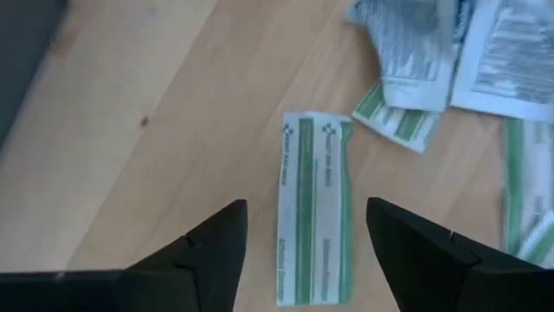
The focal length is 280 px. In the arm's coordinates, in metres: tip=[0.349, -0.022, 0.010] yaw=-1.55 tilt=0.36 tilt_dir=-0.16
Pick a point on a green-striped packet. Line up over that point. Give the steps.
Green-striped packet: at (314, 225)
Where the gripper would land: (299, 201)
Error right in the picture ≈ 0.007 m
Error up in the picture ≈ -0.011 m
Picture right, in the arm's axes = (cos(yaw), sin(yaw)) = (cos(-1.55), sin(-1.55)) = (0.021, -1.000)
Picture up, in the arm's axes = (-sin(yaw), cos(yaw)) = (1.000, 0.021)
Move = error right × picture right + error up × picture up = 0.007 × (0.021, -1.000) + (-0.011) × (1.000, 0.021) = (-0.011, -0.007) m
Goal = tip + move = (0.349, -0.022) + (-0.011, -0.007) = (0.338, -0.029) m
Length of the move = √((-0.011)² + (-0.007)²) = 0.013 m
Lined up before moving (within 0.02 m)? 0.013 < 0.02, so yes
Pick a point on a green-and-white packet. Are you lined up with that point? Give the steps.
Green-and-white packet: at (530, 134)
Where the gripper would land: (299, 201)
Error right in the picture ≈ 0.106 m
Error up in the picture ≈ 0.029 m
Picture right, in the arm's axes = (cos(yaw), sin(yaw)) = (cos(-1.55), sin(-1.55)) = (0.021, -1.000)
Picture up, in the arm's axes = (-sin(yaw), cos(yaw)) = (1.000, 0.021)
Move = error right × picture right + error up × picture up = 0.106 × (0.021, -1.000) + 0.029 × (1.000, 0.021) = (0.031, -0.105) m
Goal = tip + move = (0.349, -0.022) + (0.031, -0.105) = (0.380, -0.127) m
Length of the move = √(0.031² + (-0.105)²) = 0.109 m
Lined up (within 0.02 m)? 0.109 ≥ 0.02, so no
